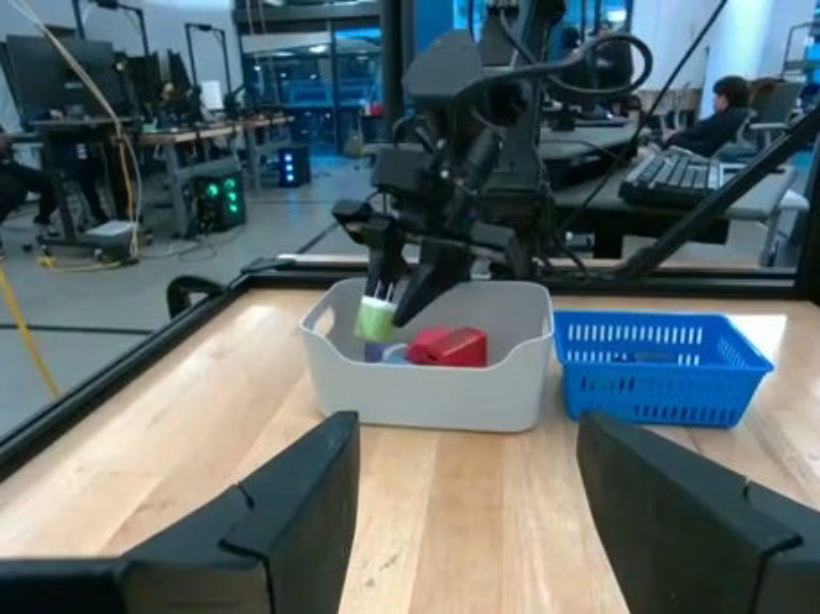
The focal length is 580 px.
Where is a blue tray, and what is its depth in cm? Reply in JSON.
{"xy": [661, 367], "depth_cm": 42.1}
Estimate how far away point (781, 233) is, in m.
0.820
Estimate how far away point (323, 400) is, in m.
0.463
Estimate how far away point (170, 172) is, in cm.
422.5
